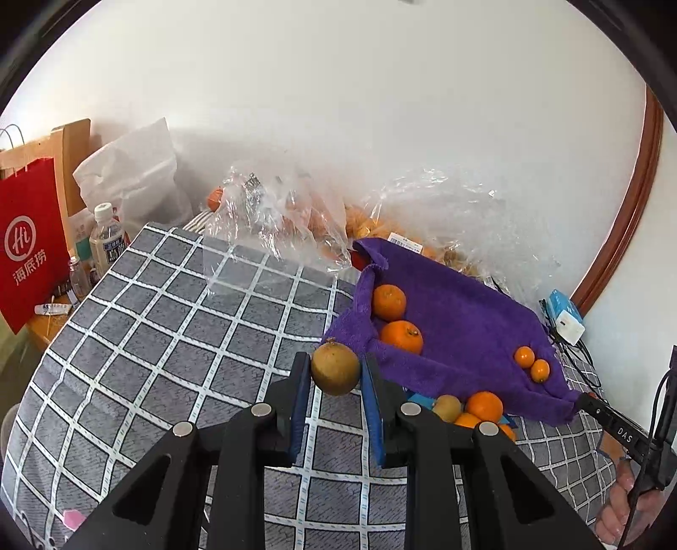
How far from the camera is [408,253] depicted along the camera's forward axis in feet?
1.19

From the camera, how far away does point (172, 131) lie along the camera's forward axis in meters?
0.39

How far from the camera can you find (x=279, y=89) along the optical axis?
350mm

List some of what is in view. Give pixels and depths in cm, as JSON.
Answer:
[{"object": "checked cover", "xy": [169, 322], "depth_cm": 19.7}, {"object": "brownish round fruit", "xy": [335, 368], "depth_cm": 10.3}]

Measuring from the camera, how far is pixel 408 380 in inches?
8.54

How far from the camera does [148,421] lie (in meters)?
0.13

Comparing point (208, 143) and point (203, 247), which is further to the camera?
point (208, 143)

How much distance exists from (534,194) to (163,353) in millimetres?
670

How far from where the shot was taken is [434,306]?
335 mm

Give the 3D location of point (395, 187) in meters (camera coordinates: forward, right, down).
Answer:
(0.402, 0.103, -0.179)

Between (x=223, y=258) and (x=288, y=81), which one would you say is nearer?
(x=223, y=258)

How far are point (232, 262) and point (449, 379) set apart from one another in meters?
0.25

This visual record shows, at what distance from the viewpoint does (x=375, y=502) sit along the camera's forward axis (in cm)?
13.4

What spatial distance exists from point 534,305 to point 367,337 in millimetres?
488

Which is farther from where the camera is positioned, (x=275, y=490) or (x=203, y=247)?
(x=203, y=247)

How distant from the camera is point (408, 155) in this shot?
40.9 cm

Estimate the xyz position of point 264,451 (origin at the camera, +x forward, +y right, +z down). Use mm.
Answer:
(63, -20, 45)

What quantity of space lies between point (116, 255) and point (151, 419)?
0.883ft
